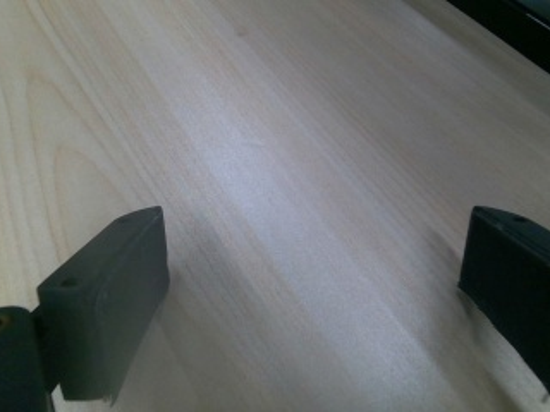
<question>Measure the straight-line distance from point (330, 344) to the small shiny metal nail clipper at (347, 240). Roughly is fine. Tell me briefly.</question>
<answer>I can't spot any small shiny metal nail clipper.</answer>
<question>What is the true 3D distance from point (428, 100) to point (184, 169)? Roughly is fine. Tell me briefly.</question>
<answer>The distance is about 9 cm.</answer>
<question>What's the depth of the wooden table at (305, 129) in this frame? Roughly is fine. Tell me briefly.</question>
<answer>About 13 cm from the camera.</answer>
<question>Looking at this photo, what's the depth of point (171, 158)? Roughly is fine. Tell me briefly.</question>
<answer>12 cm or so.</answer>
